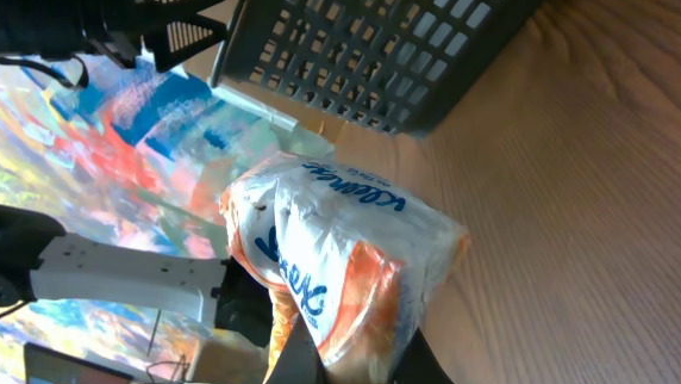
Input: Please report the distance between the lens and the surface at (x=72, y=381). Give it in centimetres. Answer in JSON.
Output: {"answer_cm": 135.5}
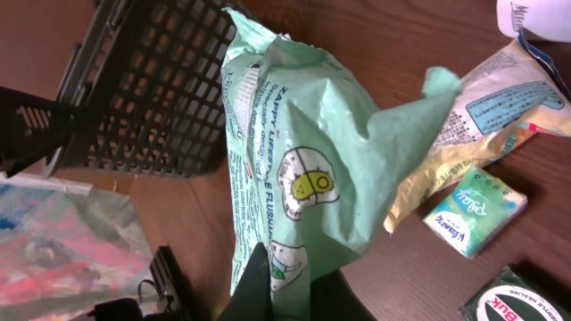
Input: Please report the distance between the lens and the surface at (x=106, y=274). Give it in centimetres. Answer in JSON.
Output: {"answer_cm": 101.1}
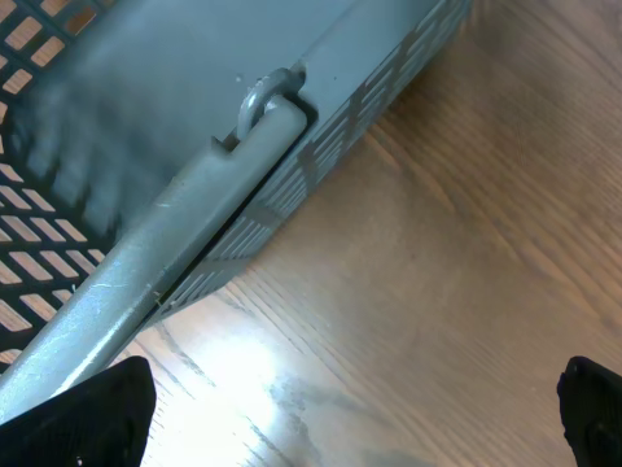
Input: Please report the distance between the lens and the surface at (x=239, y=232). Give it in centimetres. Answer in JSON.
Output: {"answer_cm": 21.7}
